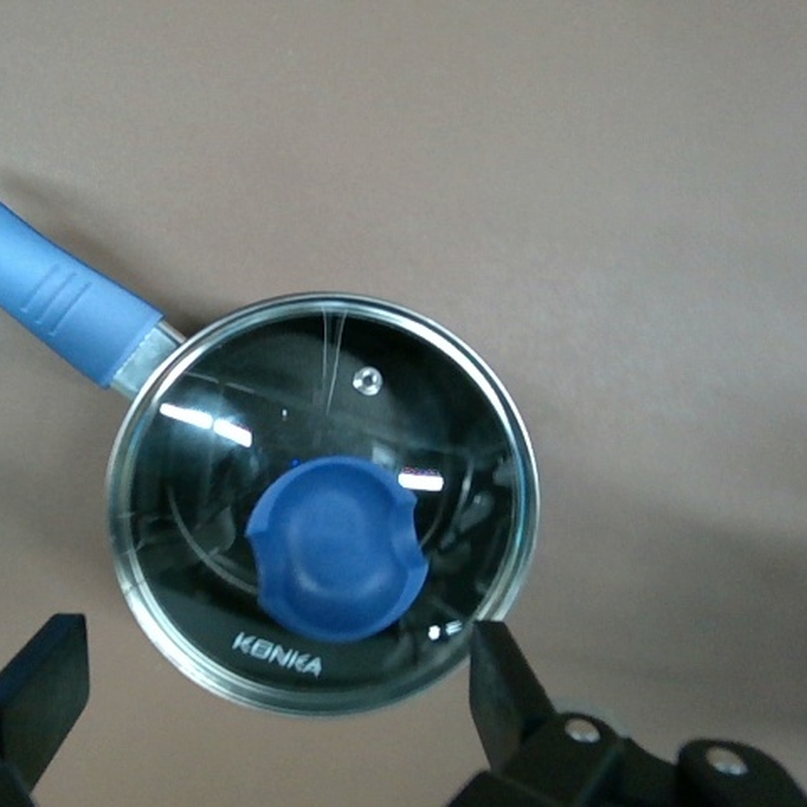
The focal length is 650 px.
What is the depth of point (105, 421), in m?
0.334
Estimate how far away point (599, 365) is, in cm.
35.3
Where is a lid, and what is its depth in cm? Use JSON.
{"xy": [321, 479], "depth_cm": 20.7}
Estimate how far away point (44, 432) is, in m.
0.332
